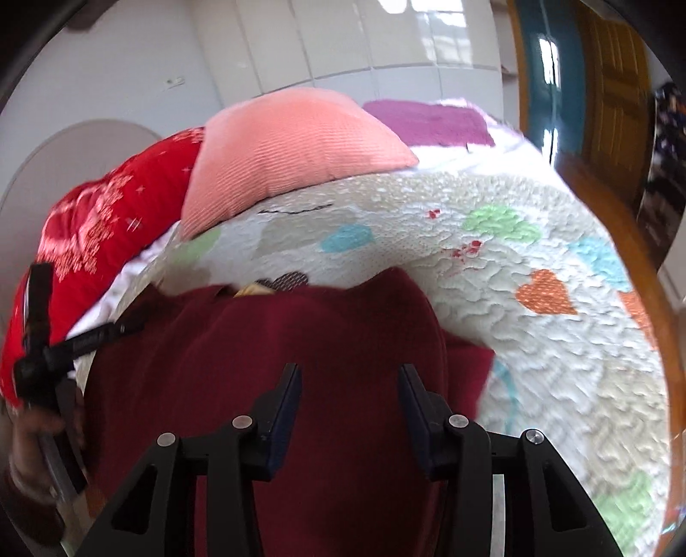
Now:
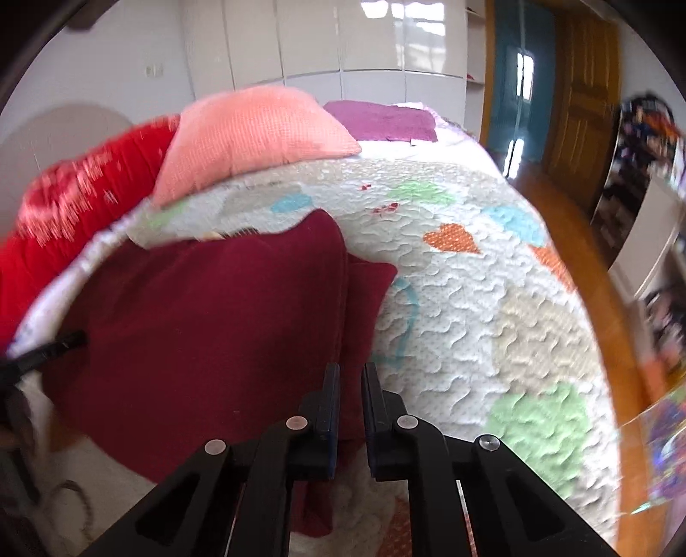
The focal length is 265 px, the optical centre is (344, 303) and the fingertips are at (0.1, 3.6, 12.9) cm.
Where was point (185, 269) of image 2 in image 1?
[224, 339]
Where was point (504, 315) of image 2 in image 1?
[599, 399]
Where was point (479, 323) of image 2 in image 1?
[577, 417]
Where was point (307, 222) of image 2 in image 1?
[383, 282]
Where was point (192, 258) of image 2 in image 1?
[232, 322]
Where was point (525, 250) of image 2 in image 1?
[615, 300]
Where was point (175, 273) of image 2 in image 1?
[211, 346]
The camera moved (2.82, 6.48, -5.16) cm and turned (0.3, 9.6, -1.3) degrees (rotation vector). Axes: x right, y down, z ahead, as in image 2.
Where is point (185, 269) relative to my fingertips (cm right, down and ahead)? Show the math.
In image 1: (224, 339)
Lens distortion: too large to triangulate
Depth by eye: about 23.1 cm
Right of the camera: about -16.1 cm
Down from the camera: about -3.4 cm
From the fingertips = (right, down, depth) - fingertips = (-16.1, -3.4, 23.1) - (0.1, 3.6, 12.9) = (-16.2, -7.0, 10.2) cm
Would closing now pinch that exact spot? no
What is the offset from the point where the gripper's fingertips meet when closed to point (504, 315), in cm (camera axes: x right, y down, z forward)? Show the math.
In image 1: (599, 399)
Lens distortion: too large to triangulate
Depth by eye: about 19.1 cm
Right of the camera: about 13.3 cm
Down from the camera: about 1.0 cm
From the fingertips = (right, down, depth) - fingertips = (13.3, 1.0, 19.1) - (0.1, 3.6, 12.9) = (13.2, -2.6, 6.2) cm
Would closing now pinch that exact spot? no
